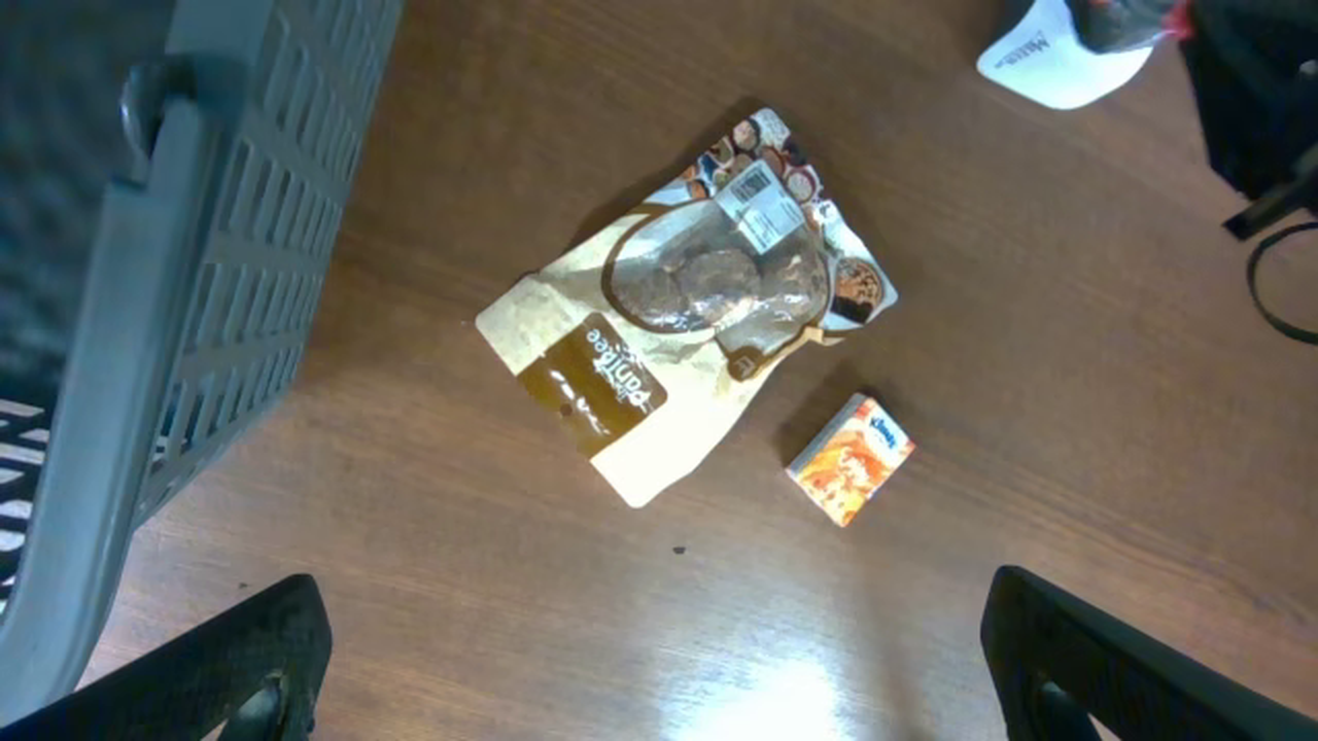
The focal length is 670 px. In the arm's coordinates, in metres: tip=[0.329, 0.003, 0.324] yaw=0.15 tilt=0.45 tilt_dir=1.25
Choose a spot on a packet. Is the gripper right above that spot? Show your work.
Packet: at (643, 336)
Going straight down, the gripper lands at: (548, 394)
Offset right in the image ≈ 0.056 m
Offset up in the image ≈ 0.036 m
Image right, in the arm's axes = (cos(yaw), sin(yaw)) = (cos(0.15), sin(0.15)) = (0.989, 0.149)
Image up, in the arm's axes = (-sin(yaw), cos(yaw)) = (-0.149, 0.989)
Move = offset right * image right + offset up * image up = 0.056 * (0.989, 0.149) + 0.036 * (-0.149, 0.989) = (0.050, 0.044) m
Goal = tip + move = (0.329, 0.003) + (0.050, 0.044) = (0.379, 0.047) m
Distance to move = sqrt(0.050^2 + 0.044^2) = 0.067 m
Lined up (within 0.02 m)? 0.067 >= 0.02, so no
